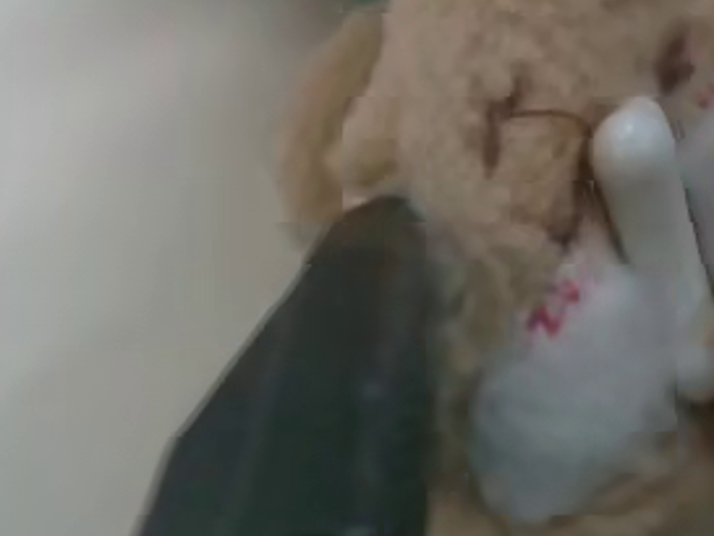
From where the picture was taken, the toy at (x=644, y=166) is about 3.4 in away.
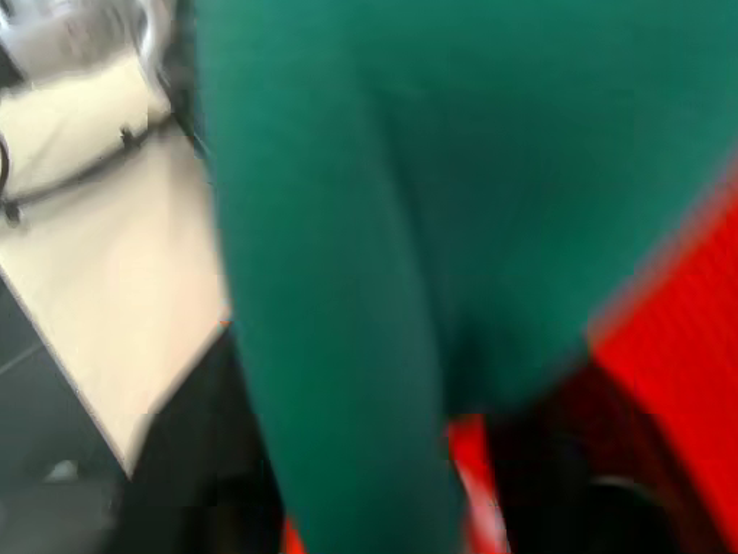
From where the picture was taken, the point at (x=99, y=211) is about 13.2 in away.
